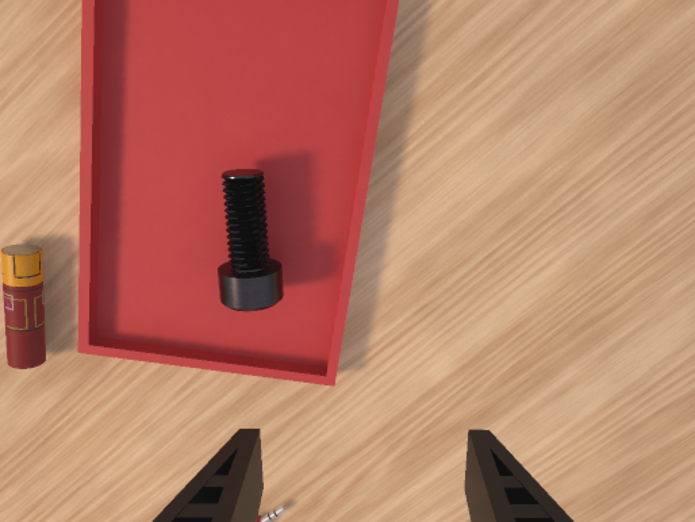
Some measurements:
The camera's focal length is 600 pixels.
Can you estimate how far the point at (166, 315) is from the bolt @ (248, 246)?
5.7 centimetres.

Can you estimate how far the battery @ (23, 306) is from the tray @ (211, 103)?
11.0 centimetres.

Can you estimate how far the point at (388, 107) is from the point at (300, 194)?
4.8 centimetres.

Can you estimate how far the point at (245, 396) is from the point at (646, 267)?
18.4 centimetres.

